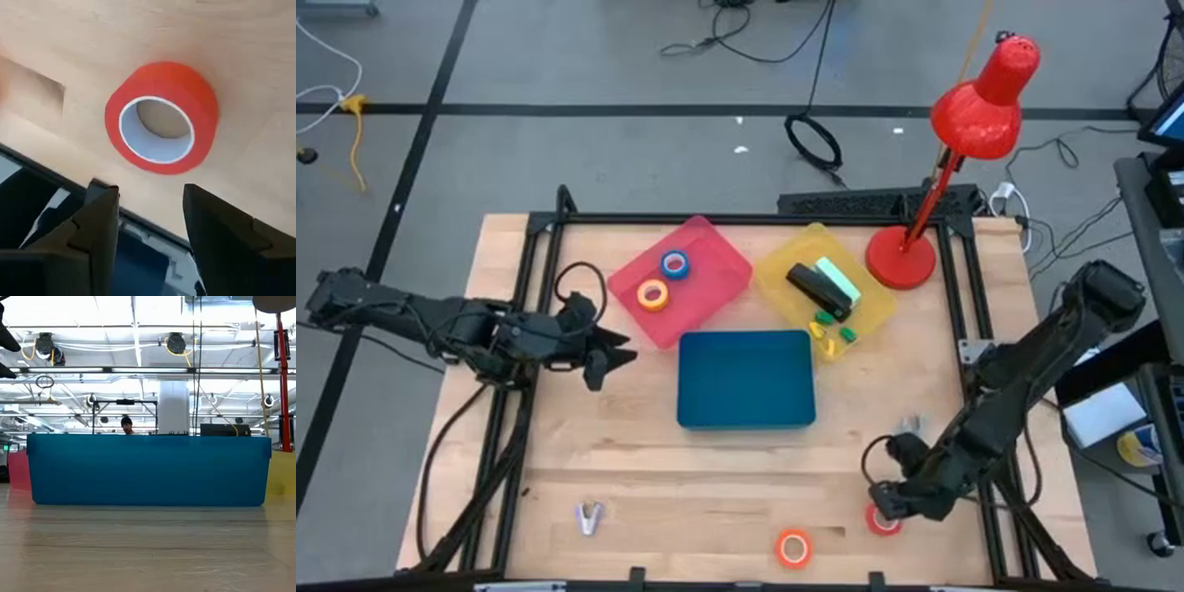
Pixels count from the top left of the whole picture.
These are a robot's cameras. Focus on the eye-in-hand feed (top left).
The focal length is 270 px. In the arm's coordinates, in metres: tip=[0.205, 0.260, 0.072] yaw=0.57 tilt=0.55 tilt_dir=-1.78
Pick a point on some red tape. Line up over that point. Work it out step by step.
Red tape: pixel (160, 117)
Going straight down, the gripper lands at: (190, 107)
Error right in the image ≈ -0.017 m
Error up in the image ≈ -0.012 m
Image right, in the arm's axes = (cos(yaw), sin(yaw)) = (cos(0.57), sin(0.57)) = (0.842, 0.540)
Image up, in the arm's axes = (-sin(yaw), cos(yaw)) = (-0.540, 0.842)
Move = error right × image right + error up × image up = -0.017 × (0.842, 0.540) + (-0.012) × (-0.540, 0.842) = (-0.008, -0.019) m
New position = tip + move = (0.205, 0.260) + (-0.008, -0.019) = (0.197, 0.241) m
Length of the move = √((-0.008)² + (-0.019)²) = 0.021 m
Lined up before the move (within 0.02 m)? 0.021 ≥ 0.02, so no
